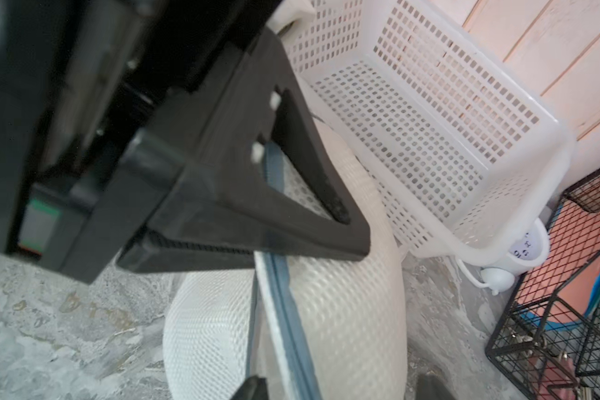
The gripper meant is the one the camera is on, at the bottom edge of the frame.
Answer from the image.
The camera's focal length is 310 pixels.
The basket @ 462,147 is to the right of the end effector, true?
Yep
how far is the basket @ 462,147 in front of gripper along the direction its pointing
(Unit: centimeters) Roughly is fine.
40
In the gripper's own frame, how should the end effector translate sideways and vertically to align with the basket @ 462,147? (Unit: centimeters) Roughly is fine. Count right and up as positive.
(17, -4)
